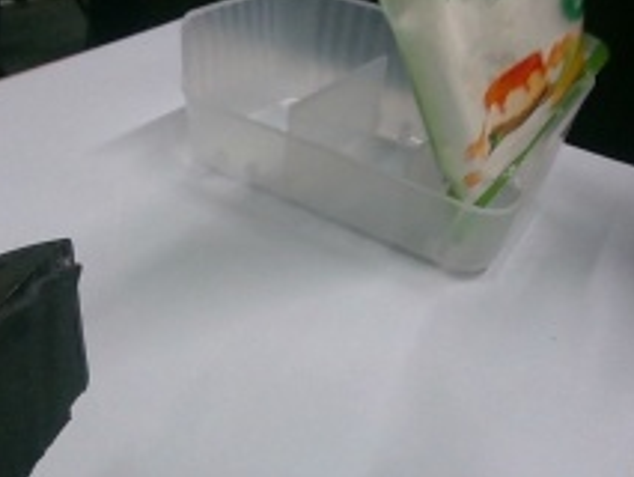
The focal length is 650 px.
Let me know the depth of the point at (453, 10).
A: 5.2 inches
B: 11.2 inches
C: 23.9 inches
D: 2.4 inches
=> B
For the log: distance between the point at (543, 239) and the pouch seen at (489, 25)?
A: 12.3 inches
B: 46.6 inches
C: 6.3 inches
D: 23.9 inches
=> C
How far does the pouch seen at (489, 25) lie from the point of view of this shot?
A: 3.7 inches
B: 21.6 inches
C: 12.1 inches
D: 6.7 inches
=> C
between the divided tray seen at (296, 141) and the point at (575, 448) which is further from camera
A: the point at (575, 448)
B: the divided tray seen at (296, 141)
=> B
Depth-wise, the point at (147, 129) or the point at (403, 290): which comes first?
A: the point at (147, 129)
B: the point at (403, 290)
=> B
